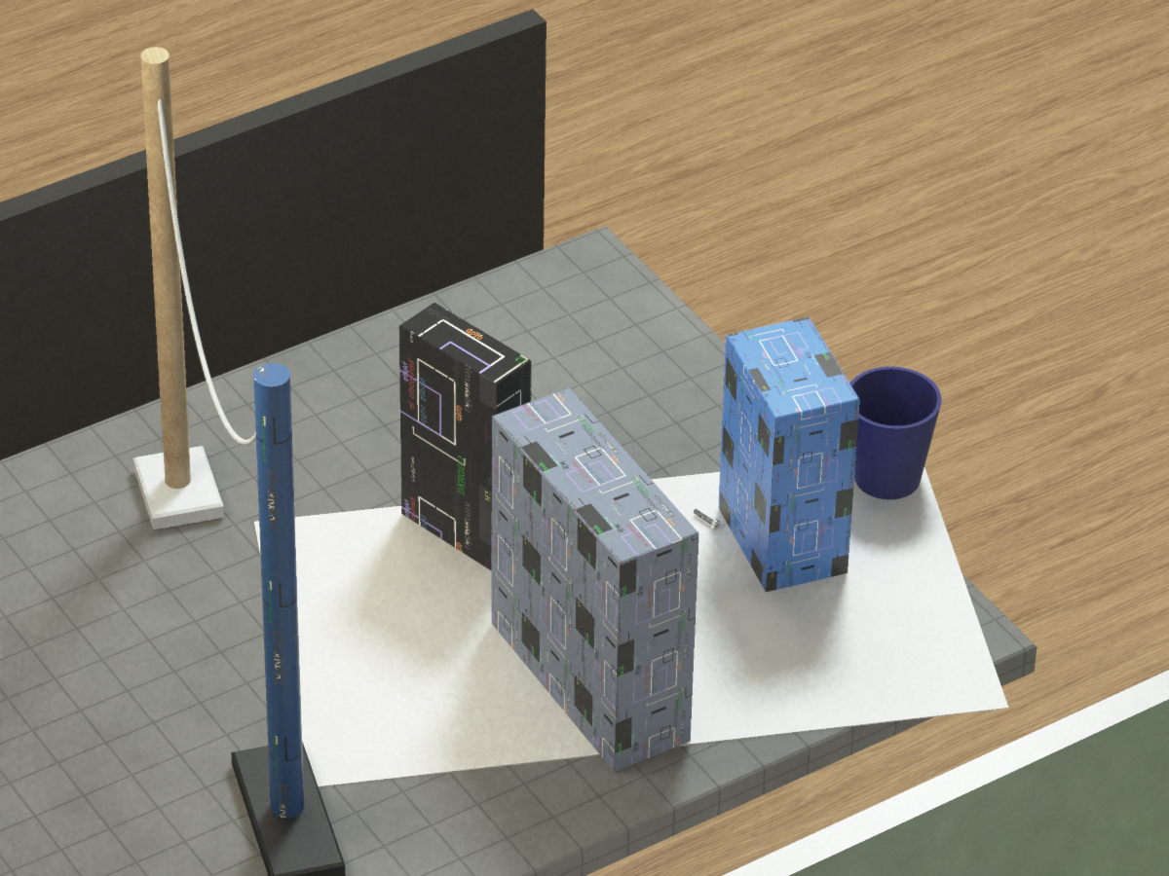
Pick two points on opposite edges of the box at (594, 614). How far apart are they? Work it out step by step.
True size ~ 23.3 cm
Opposite edges: (594, 746), (596, 416)
Apparent size = sqrt((596 - 594)**2 + (746 - 416)**2) = 330 px
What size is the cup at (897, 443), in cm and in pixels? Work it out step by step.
True size ~ 9.6 cm
Opposite edges: (895, 367), (900, 497)
Apparent size = sqrt((900 - 895)**2 + (497 - 367)**2) = 130 px
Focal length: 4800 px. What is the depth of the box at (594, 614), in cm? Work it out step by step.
Distance = focal length * true size / apparent size = 4800 * 23.3 / 330 = 338.9 cm
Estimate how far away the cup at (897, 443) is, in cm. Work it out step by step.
Distance = focal length * true size / apparent size = 4800 * 9.6 / 130 = 354.5 cm
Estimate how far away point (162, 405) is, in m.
3.48
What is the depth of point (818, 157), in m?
5.21
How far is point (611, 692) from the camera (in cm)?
328.5
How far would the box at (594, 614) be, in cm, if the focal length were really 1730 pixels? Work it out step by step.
Distance = focal length * true size / apparent size = 1730 * 23.3 / 330 = 122.1 cm
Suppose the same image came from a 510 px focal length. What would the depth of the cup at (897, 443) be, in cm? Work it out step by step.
Distance = focal length * true size / apparent size = 510 * 9.6 / 130 = 37.7 cm
